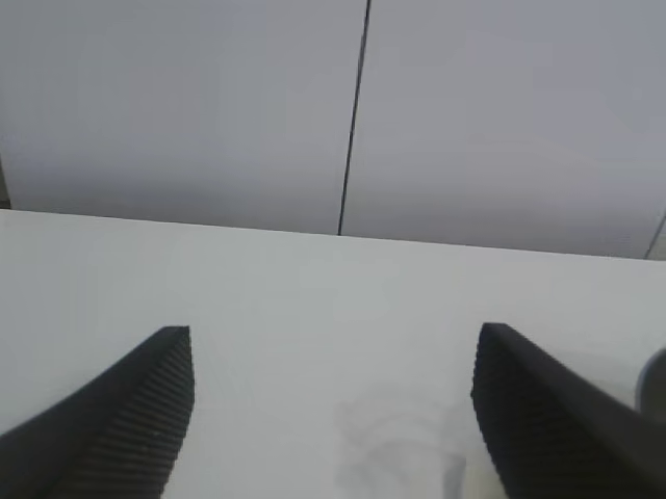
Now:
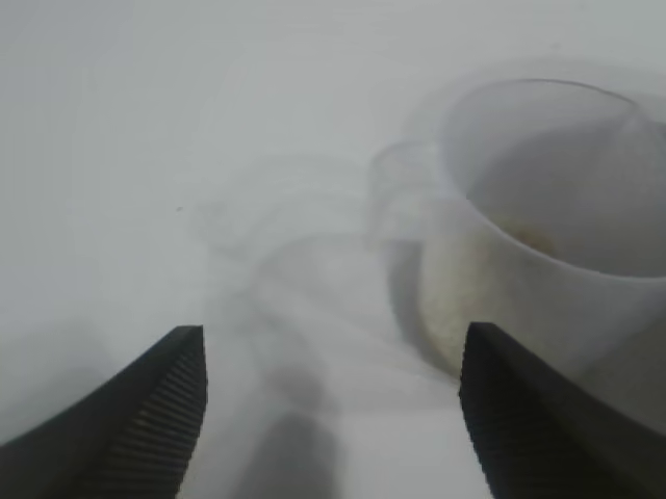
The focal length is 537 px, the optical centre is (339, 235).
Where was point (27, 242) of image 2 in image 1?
[243, 414]
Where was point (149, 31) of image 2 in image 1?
[319, 288]
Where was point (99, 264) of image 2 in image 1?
[281, 436]
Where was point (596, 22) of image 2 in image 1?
[619, 328]
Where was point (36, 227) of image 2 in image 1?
[249, 405]
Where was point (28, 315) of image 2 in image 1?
[242, 458]
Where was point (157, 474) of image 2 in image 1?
on the gripper
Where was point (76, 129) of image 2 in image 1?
[273, 347]
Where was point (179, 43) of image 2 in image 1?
[337, 299]
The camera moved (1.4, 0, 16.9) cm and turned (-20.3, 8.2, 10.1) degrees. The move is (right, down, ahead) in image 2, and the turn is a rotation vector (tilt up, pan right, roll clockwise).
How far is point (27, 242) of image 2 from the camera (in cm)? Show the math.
Match in image 1: (243, 414)
Lens distortion: small
With the camera's turn undone = (243, 414) rotated by (20.3, -8.2, -10.1) degrees = (185, 241)
Parallax in x = 185 − 27 = 158 px
Pixels from centre = 185 − 339 = -154 px
Depth = (focal length × move right − pixels from centre × move ahead) / parallax = (537 × 1.4 − (-154) × 16.9) / 158 = (751.8 − (-2602.6)) / 158 = 3354.4 / 158 = 21.2 cm
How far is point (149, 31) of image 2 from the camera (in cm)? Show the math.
Match in image 1: (319, 288)
Lens distortion: small
With the camera's turn undone = (319, 288) rotated by (20.3, -8.2, -10.1) degrees = (232, 104)
Parallax in x = 232 − 149 = 83 px
Pixels from centre = 232 − 339 = -107 px
Depth = (focal length × move right − pixels from centre × move ahead) / parallax = (537 × 1.4 − (-107) × 16.9) / 83 = (751.8 − (-1808.3)) / 83 = 2560.1 / 83 = 30.8 cm
